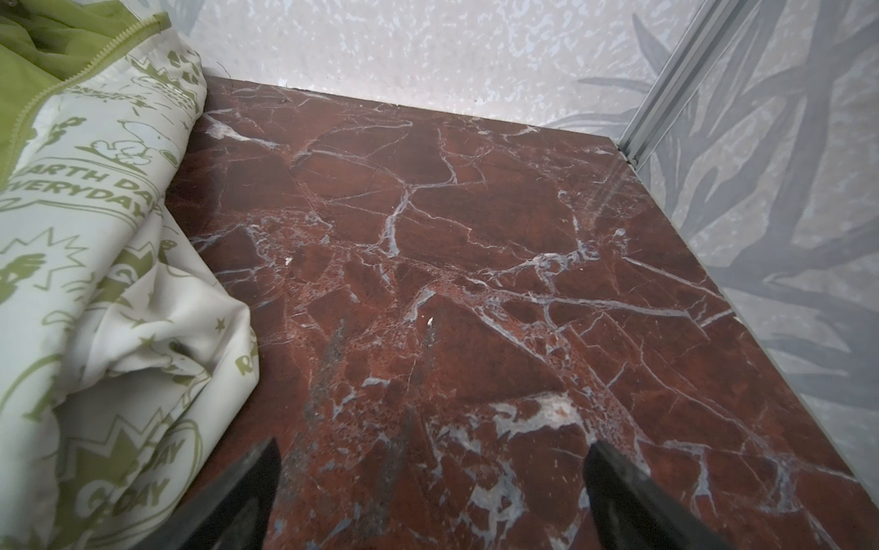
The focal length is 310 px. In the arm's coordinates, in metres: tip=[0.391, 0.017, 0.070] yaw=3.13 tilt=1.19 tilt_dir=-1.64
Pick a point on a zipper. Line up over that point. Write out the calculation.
Zipper: pixel (151, 25)
Going straight down, the gripper lands at: (406, 492)
Error right in the picture ≈ -0.233 m
Error up in the picture ≈ 0.302 m
Picture right, in the arm's axes = (cos(yaw), sin(yaw)) = (cos(3.13), sin(3.13)) = (-1.000, 0.012)
Picture up, in the arm's axes = (-sin(yaw), cos(yaw)) = (-0.012, -1.000)
Move = error right × picture right + error up × picture up = -0.233 × (-1.000, 0.012) + 0.302 × (-0.012, -1.000) = (0.229, -0.305) m
Goal = tip + move = (0.391, 0.017) + (0.229, -0.305) = (0.620, -0.288) m
Distance to move = √(0.229² + (-0.305)²) = 0.381 m
Lined up before moving (within 0.02 m)? 0.381 ≥ 0.02, so no
